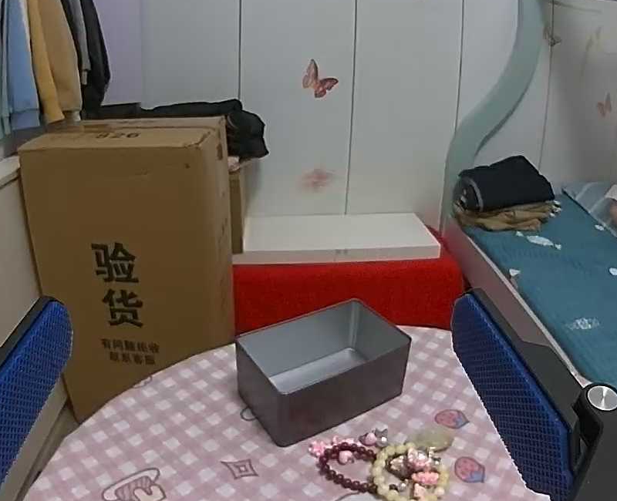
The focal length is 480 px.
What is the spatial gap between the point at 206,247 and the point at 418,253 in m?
0.77

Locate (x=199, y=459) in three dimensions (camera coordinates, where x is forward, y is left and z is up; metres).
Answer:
(0.384, 0.090, -0.187)

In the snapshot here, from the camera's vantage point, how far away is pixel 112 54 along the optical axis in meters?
1.40

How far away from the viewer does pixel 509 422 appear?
88 mm

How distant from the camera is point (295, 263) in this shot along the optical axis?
1.50 metres

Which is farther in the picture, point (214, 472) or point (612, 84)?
point (612, 84)

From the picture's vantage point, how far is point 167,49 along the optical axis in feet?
4.88

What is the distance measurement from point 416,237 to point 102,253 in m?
1.01

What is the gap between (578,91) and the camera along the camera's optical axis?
64.71 inches

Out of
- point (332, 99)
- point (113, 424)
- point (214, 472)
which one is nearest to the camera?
point (214, 472)

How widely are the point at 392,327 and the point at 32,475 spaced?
42.43 inches

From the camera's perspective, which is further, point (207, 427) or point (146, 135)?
point (146, 135)

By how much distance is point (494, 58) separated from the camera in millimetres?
1579

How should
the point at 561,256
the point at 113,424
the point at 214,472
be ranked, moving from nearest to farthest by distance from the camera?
the point at 214,472, the point at 113,424, the point at 561,256

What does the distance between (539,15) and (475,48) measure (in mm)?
310

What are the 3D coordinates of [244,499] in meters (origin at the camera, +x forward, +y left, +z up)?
(0.350, 0.046, -0.205)

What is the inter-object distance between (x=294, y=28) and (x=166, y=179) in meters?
0.86

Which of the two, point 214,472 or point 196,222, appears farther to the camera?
point 196,222

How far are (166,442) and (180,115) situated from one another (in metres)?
1.16

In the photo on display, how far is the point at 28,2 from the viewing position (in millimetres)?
919

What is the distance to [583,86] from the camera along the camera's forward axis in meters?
1.64

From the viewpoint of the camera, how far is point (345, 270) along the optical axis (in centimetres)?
148.6

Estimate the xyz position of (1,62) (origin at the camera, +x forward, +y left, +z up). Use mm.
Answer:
(926, 752, 439)
